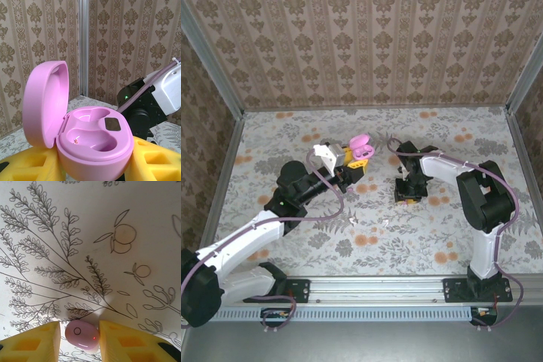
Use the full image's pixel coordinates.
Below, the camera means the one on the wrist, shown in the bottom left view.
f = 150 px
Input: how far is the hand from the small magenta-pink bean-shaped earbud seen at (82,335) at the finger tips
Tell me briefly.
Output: Around 0.005 m, I'd say.
